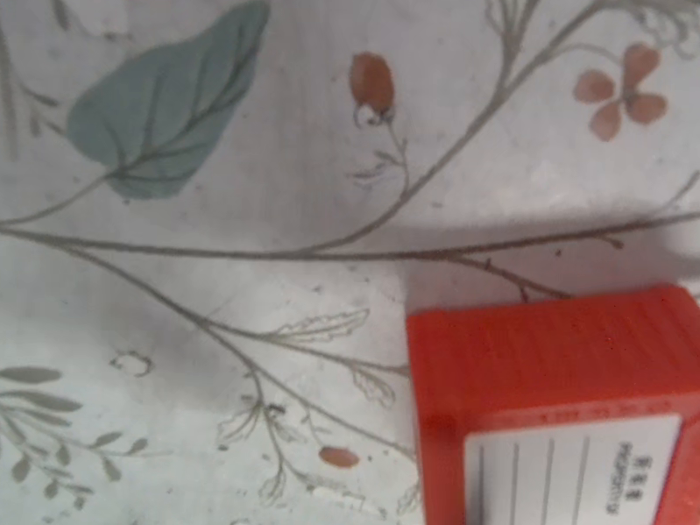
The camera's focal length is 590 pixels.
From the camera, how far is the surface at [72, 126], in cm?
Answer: 7.9 cm.
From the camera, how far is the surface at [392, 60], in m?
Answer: 0.073 m.
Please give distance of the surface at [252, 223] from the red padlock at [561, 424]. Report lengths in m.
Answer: 0.051 m.
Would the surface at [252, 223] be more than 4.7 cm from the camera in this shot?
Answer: Yep.
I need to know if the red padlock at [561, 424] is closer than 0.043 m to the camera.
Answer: Nope.
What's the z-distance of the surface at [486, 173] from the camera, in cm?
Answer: 8.3 cm.
